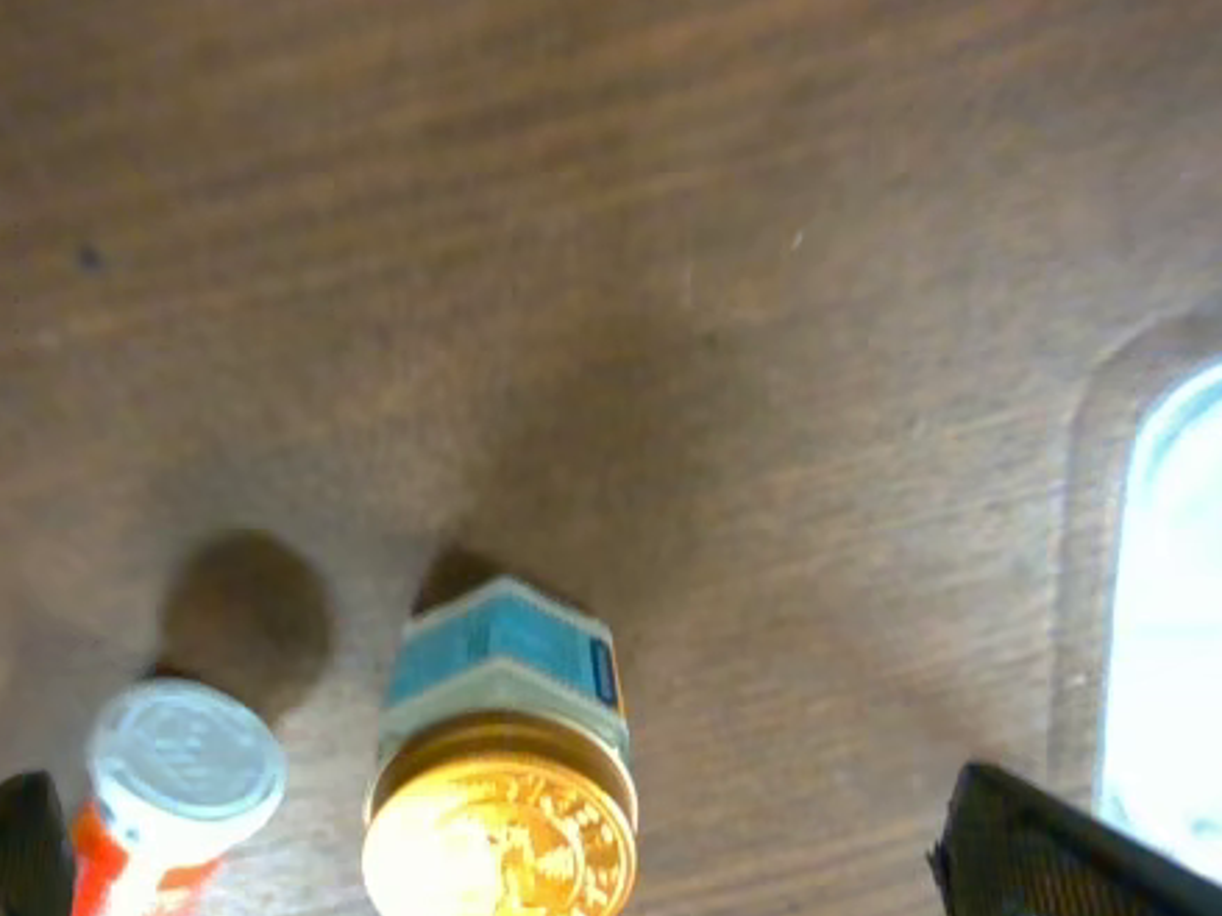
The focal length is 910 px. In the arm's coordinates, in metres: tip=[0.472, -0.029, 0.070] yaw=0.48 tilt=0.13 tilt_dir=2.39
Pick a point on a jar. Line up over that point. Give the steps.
Jar: at (502, 792)
Going straight down, the gripper lands at: (529, 542)
Gap right in the picture ≈ -0.002 m
Gap up in the picture ≈ -0.018 m
Picture right, in the arm's axes = (cos(yaw), sin(yaw)) = (cos(0.48), sin(0.48)) = (0.887, 0.462)
Picture up, in the arm's axes = (-sin(yaw), cos(yaw)) = (-0.462, 0.887)
Move = gap right * picture right + gap up * picture up = -0.002 * (0.887, 0.462) + (-0.018) * (-0.462, 0.887) = (0.007, -0.017) m
Target = tip + move = (0.472, -0.029) + (0.007, -0.017) = (0.479, -0.046) m
Length of the move = sqrt(0.007^2 + (-0.017)^2) = 0.018 m
Lined up before moving (within 0.02 m)? 0.018 < 0.02, so yes
